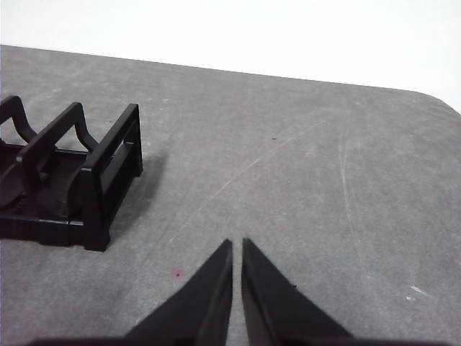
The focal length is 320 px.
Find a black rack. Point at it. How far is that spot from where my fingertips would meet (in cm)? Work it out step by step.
Where the fingertips would meet: at (238, 250), depth ~ 12.3 cm
Black rack: at (39, 198), depth ~ 24.2 cm
Forward = object depth - fingertip depth = 24.2 - 12.3 = 11.9 cm
Right of the fingertips ~ -14.7 cm
Down from the fingertips ~ -1.0 cm
Distance = sqrt(forward**2 + right**2 + down**2) = sqrt(11.9**2 + (-14.7)**2 + (-1.0)**2) = 18.9 cm
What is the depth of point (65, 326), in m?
0.208
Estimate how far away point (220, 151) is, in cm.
41.1
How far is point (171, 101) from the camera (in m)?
0.523
